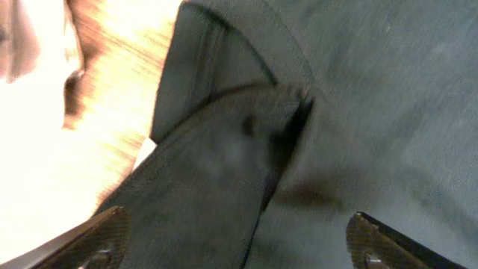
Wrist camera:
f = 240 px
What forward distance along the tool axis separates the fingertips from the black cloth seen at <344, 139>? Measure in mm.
Something like 54 mm.

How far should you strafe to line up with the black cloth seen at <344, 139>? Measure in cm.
Looks like 6.1 cm to the right.

